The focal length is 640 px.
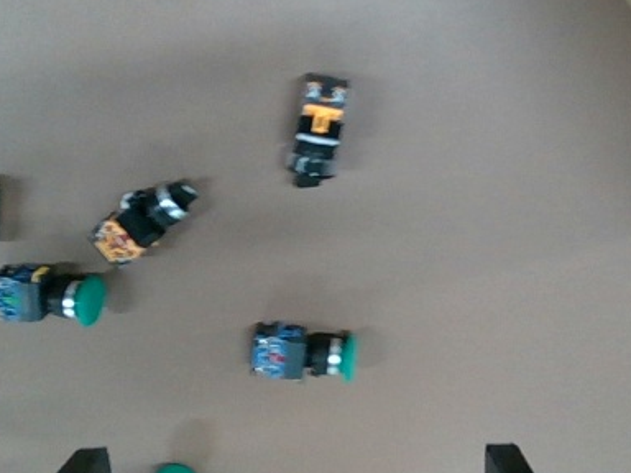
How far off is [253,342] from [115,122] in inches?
7.77

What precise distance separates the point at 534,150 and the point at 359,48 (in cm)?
14.6

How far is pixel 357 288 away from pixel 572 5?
0.826 ft

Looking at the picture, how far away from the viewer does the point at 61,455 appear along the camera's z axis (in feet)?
1.825

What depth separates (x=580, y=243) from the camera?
47.4cm

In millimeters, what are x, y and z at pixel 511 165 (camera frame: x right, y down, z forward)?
(142, -52, 454)

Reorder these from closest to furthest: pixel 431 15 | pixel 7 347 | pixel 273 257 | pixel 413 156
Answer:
pixel 431 15 < pixel 413 156 < pixel 273 257 < pixel 7 347

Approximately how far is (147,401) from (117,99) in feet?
0.815

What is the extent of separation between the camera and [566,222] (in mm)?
468

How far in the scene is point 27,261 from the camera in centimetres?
49.2

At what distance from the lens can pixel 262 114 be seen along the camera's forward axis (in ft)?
1.467

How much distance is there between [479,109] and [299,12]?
0.140 metres

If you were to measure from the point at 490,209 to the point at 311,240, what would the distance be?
0.135 metres

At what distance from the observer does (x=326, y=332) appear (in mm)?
506

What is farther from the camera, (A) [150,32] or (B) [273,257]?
(B) [273,257]

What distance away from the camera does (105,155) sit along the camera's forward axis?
461mm

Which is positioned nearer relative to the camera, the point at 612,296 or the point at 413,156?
the point at 413,156

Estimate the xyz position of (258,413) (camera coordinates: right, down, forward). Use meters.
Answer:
(-0.047, 0.147, 0.535)

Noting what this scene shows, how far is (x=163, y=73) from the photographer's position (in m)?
0.439

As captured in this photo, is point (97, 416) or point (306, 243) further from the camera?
point (97, 416)

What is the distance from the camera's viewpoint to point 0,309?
476mm

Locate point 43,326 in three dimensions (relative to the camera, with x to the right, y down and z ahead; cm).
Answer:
(-21.5, 7.1, 51.2)

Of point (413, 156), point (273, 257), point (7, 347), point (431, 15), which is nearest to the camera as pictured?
point (431, 15)
